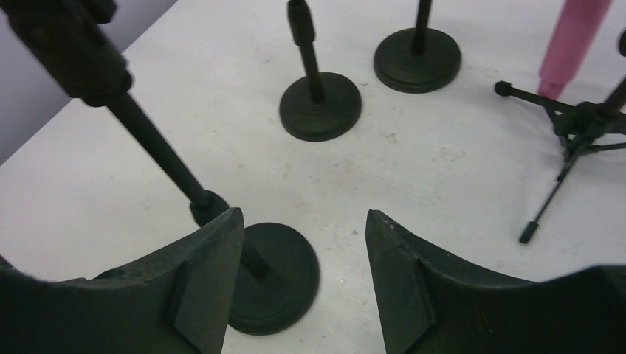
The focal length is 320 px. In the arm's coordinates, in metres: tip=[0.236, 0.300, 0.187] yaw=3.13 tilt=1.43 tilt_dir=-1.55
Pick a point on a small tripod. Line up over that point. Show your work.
Small tripod: pixel (587, 121)
Where the gripper would land: (343, 296)
Offset right in the picture ≈ 0.230 m
Offset up in the picture ≈ 0.127 m
Picture right, in the arm's axes = (cos(yaw), sin(yaw)) = (cos(3.13), sin(3.13)) = (-1.000, 0.012)
Picture up, in the arm's axes = (-sin(yaw), cos(yaw)) = (-0.012, -1.000)
Move = offset right * picture right + offset up * picture up = 0.230 * (-1.000, 0.012) + 0.127 * (-0.012, -1.000) = (-0.232, -0.124) m
New position = tip + move = (0.236, 0.300) + (-0.232, -0.124) = (0.004, 0.176) m
Length of the move = sqrt((-0.232)^2 + (-0.124)^2) = 0.263 m
Lined up before moving (within 0.02 m)? 0.263 >= 0.02, so no
